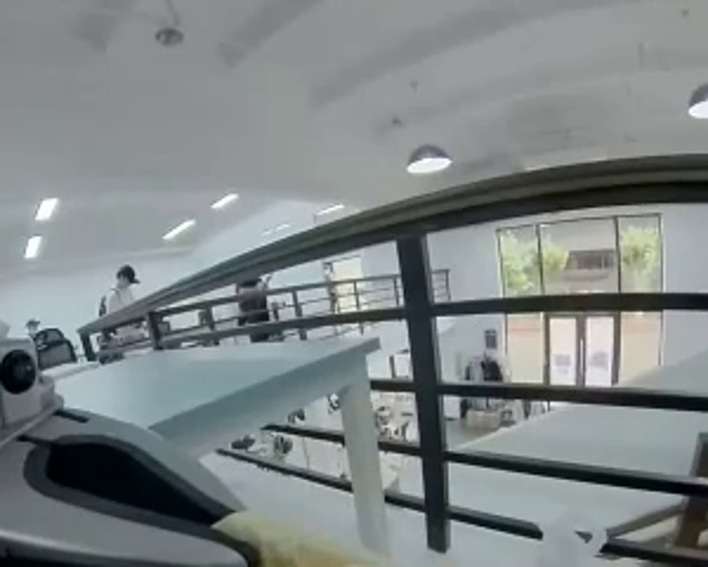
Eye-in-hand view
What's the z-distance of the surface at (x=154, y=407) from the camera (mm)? 419 mm
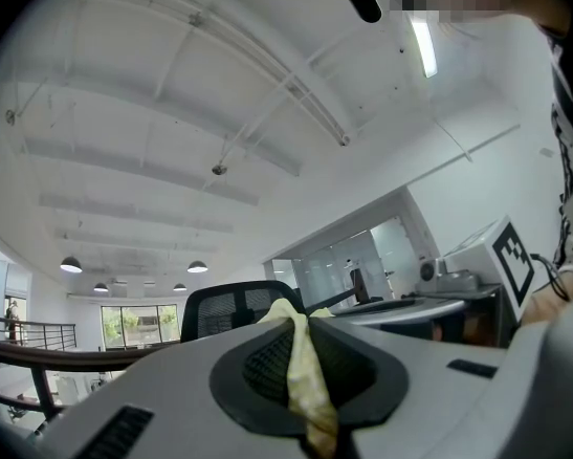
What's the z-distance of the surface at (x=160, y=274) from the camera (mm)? 5215 mm
